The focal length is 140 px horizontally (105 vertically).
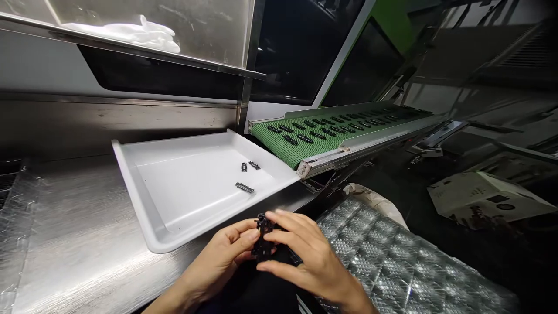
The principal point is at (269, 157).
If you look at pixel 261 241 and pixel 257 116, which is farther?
pixel 257 116

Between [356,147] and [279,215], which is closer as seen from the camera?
[279,215]

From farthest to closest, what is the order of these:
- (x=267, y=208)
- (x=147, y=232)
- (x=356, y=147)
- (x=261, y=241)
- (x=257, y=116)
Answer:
(x=257, y=116)
(x=267, y=208)
(x=356, y=147)
(x=147, y=232)
(x=261, y=241)

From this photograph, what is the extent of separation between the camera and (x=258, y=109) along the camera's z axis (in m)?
0.802

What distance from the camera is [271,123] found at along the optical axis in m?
0.565

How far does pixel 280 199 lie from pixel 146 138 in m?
0.619

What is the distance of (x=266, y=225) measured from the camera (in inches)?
8.41

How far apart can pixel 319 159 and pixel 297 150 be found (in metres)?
0.078

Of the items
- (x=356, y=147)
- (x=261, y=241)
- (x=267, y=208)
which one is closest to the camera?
(x=261, y=241)

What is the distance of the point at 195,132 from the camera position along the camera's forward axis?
62.9 cm

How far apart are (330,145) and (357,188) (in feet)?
2.606

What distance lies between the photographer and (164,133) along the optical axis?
22.06 inches

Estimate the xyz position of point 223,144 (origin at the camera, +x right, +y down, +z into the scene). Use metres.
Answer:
(-0.205, -0.080, 0.618)

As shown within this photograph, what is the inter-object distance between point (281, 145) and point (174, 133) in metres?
0.471

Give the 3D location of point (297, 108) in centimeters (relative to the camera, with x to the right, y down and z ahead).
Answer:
(18.9, -44.4, 93.3)

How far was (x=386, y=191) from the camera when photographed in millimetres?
1941

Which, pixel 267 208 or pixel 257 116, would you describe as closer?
pixel 267 208

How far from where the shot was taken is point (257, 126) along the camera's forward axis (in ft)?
1.835

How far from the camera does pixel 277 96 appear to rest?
3.458 feet

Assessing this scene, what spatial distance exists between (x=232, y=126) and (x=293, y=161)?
45.9 centimetres

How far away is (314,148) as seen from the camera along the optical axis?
17.25 inches

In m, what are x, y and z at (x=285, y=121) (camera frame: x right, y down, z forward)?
(0.067, -0.205, 0.590)

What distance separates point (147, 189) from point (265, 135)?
0.427m
